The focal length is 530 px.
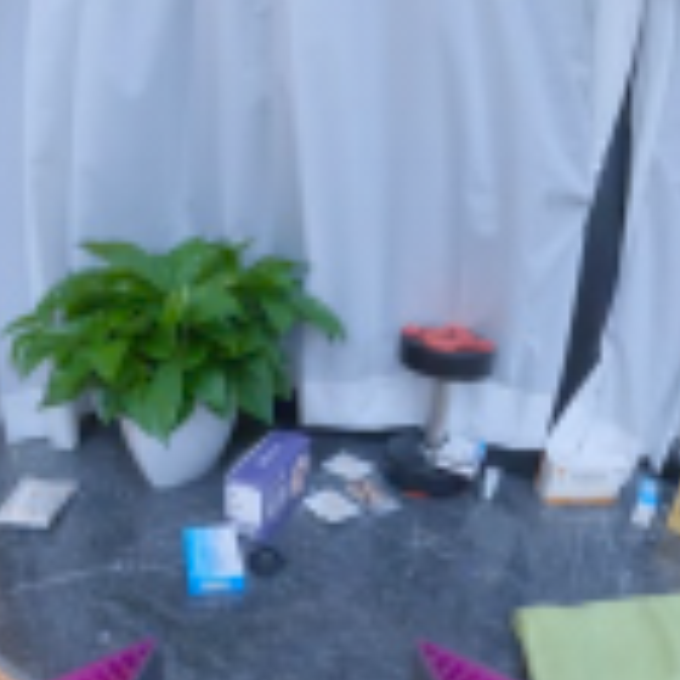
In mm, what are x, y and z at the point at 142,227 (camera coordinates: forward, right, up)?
(870, -334, 207)

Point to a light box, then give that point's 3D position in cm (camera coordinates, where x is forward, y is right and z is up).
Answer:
(270, 482), at (72.5, -9.8, -19.9)

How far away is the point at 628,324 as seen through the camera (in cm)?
86.4

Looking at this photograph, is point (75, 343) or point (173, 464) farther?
point (173, 464)

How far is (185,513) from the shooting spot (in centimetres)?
76.3

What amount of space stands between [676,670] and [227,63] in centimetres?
105.6

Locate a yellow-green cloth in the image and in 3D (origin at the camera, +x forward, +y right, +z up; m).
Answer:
(634, 652), at (0.507, 0.388, -0.365)

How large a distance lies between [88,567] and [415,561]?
464mm

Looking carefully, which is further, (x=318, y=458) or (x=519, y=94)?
(x=318, y=458)

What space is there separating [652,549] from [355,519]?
1.749 ft

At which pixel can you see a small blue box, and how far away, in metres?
[215,555], 0.642 metres

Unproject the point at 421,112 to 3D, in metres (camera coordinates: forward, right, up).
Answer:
(0.736, 0.125, 0.345)

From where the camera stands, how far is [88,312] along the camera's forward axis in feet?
2.302

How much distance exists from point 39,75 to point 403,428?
0.898 metres

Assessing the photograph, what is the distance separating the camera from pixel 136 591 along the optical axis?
586mm

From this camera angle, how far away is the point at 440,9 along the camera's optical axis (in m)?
0.650

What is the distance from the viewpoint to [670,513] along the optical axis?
0.867 metres

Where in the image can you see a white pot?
(179, 452)

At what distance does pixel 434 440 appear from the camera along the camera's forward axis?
2.998ft

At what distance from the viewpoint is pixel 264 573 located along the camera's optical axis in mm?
654

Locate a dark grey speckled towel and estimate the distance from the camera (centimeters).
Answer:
(282,622), 56.9 centimeters

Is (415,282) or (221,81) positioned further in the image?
(415,282)
